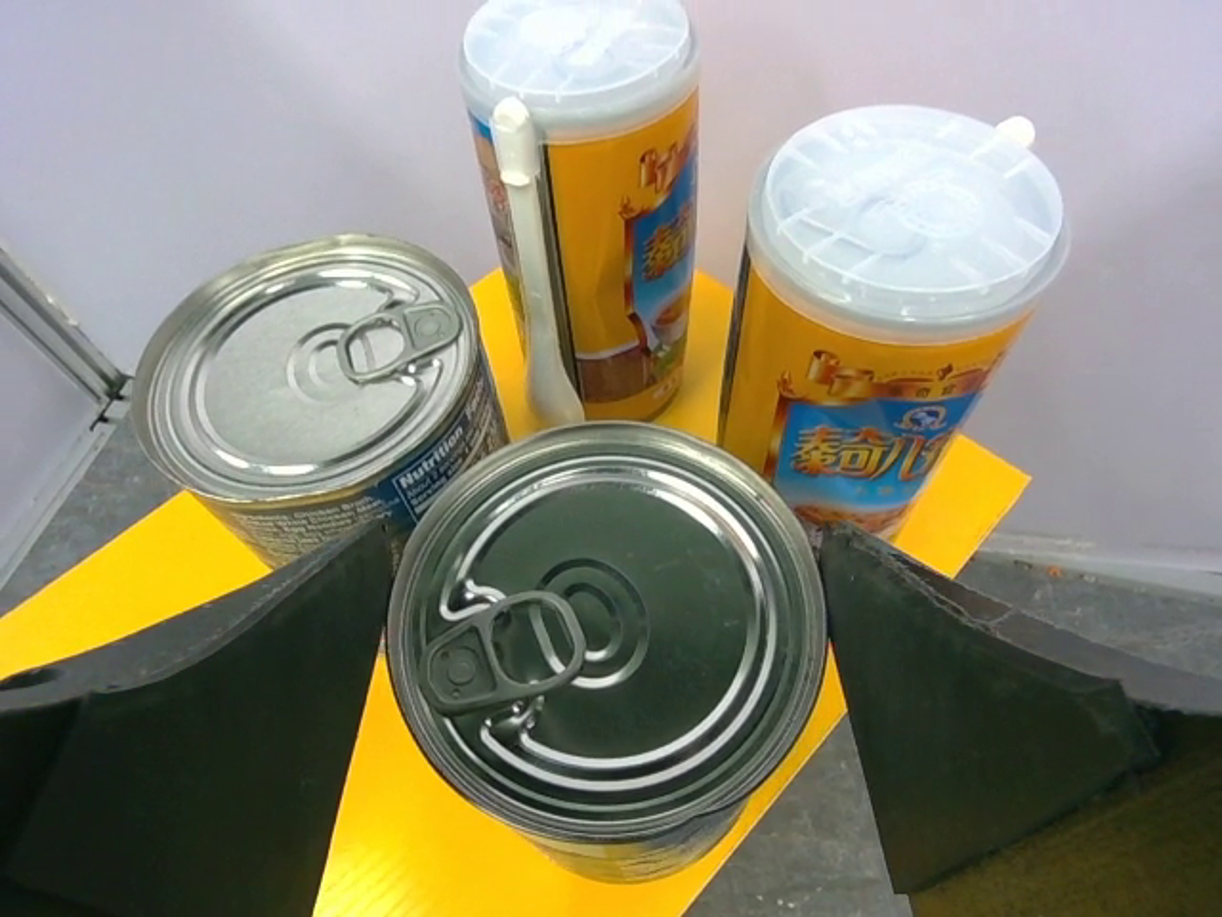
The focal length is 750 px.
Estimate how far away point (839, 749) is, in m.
0.558
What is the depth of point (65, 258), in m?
0.652
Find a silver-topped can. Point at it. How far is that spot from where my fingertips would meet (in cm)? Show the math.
Where the fingertips would meet: pixel (601, 545), depth ≈ 14.9 cm
Silver-topped can: pixel (316, 392), depth ≈ 18.1 cm
Forward = object depth - fingertip depth = 18.1 - 14.9 = 3.2 cm
Right of the fingertips ≈ -7.0 cm
Down from the fingertips ≈ -3.3 cm
Straight-line distance = √(forward² + right² + down²) = √(3.2² + (-7.0)² + (-3.3)²) = 8.4 cm
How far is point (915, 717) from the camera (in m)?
0.103
